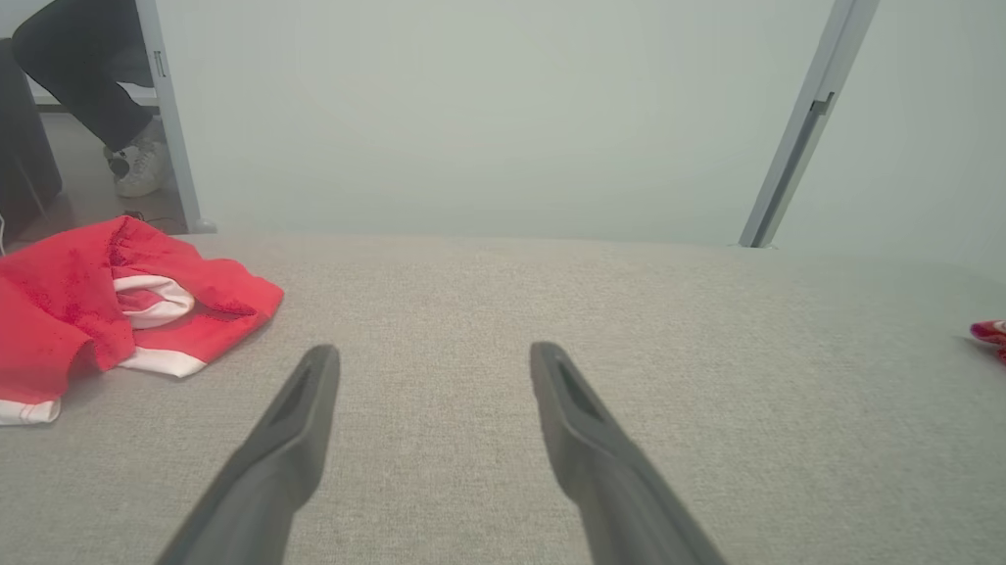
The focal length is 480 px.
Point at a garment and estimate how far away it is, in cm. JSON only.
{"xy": [105, 300], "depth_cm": 32.2}
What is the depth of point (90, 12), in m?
1.40
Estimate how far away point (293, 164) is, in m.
0.79
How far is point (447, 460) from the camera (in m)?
0.27
